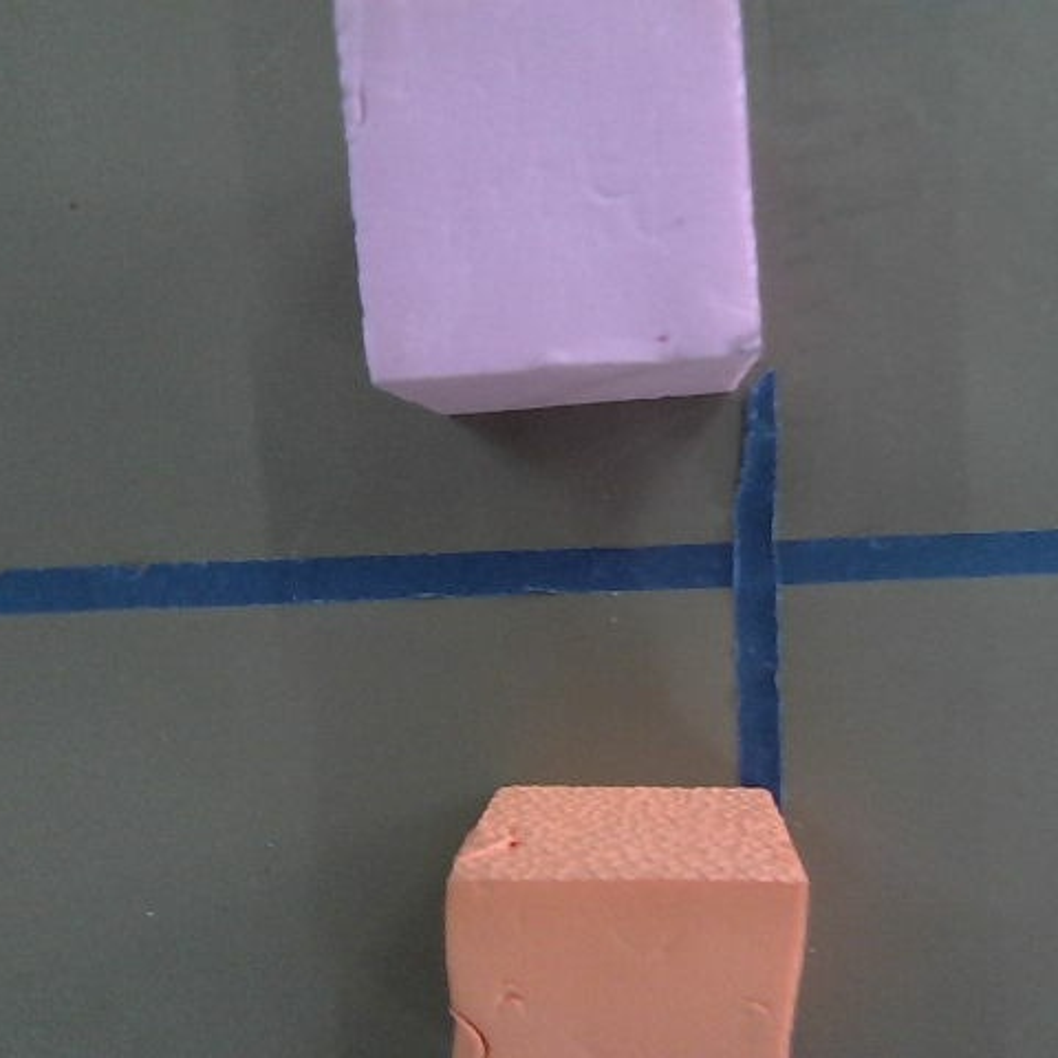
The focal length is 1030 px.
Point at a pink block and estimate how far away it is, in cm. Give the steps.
Position in the image: (549, 197)
Edge pixels: (354, 210), (749, 185)
Size in the image = √((749 − 354)² + (210 − 185)²) = 396 px
Actual size ≈ 6.1 cm
Depth = focal length × actual size / size in the image = 1030 × 6.1 / 396 = 15.9 cm
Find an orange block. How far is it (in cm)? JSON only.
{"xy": [627, 924], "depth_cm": 16.2}
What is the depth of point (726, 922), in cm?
16.2
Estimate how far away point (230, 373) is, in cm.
21.6
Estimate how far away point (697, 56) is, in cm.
15.8
